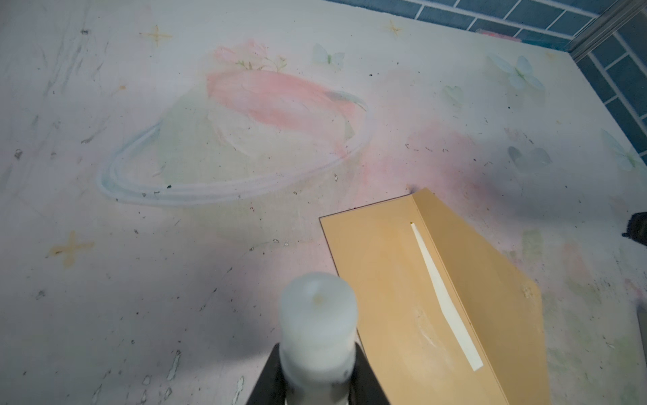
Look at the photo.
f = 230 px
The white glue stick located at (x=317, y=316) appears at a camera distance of 6 cm.
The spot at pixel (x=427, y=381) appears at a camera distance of 19 cm.
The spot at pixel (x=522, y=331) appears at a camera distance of 18 cm.
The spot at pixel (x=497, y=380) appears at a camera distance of 20 cm.
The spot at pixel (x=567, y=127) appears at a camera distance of 39 cm.
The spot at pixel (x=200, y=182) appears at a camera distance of 20 cm.
